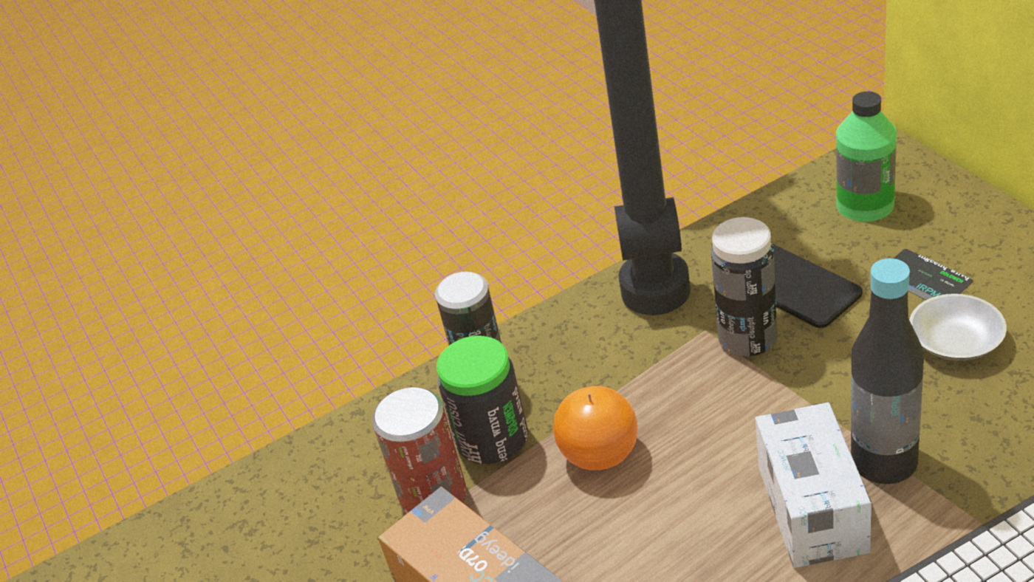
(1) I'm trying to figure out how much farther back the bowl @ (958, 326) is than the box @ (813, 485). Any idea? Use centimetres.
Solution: approx. 20 cm
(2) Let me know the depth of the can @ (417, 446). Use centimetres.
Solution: approx. 117 cm
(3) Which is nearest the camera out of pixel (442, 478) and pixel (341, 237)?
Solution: pixel (442, 478)
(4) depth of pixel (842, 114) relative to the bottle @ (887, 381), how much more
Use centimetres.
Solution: approx. 206 cm
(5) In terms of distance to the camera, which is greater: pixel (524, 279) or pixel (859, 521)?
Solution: pixel (524, 279)
